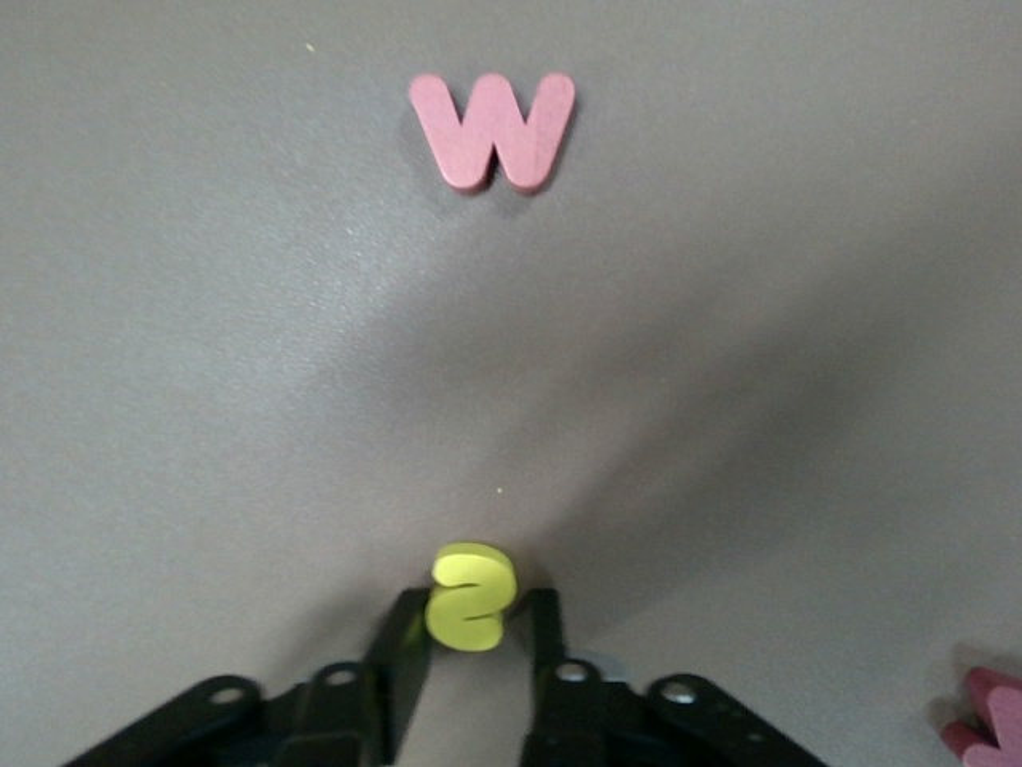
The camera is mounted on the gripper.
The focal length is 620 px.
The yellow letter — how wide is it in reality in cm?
1.9
